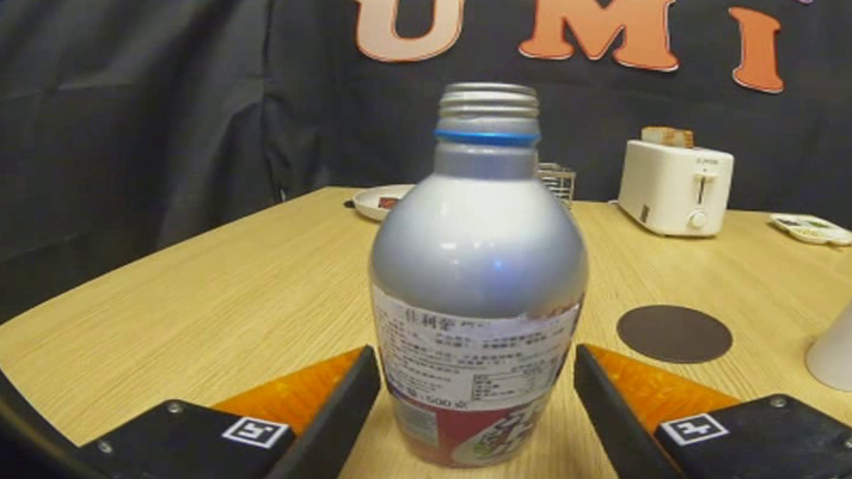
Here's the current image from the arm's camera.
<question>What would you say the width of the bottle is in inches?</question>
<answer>Approximately 2.7 inches</answer>
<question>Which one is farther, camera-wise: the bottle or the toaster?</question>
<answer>The toaster</answer>
